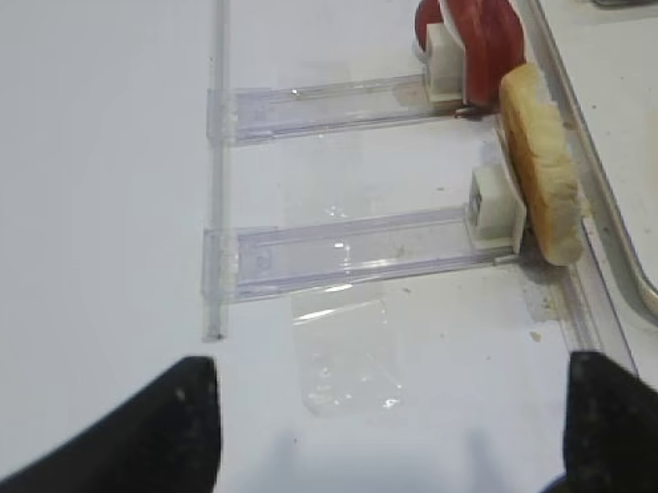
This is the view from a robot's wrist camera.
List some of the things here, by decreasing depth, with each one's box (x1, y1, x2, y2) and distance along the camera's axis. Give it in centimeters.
- clear plastic rail: [210, 74, 464, 146]; 38.2 cm
- clear plastic rail: [205, 206, 517, 303]; 32.6 cm
- bread slice: [500, 64, 582, 266]; 25.3 cm

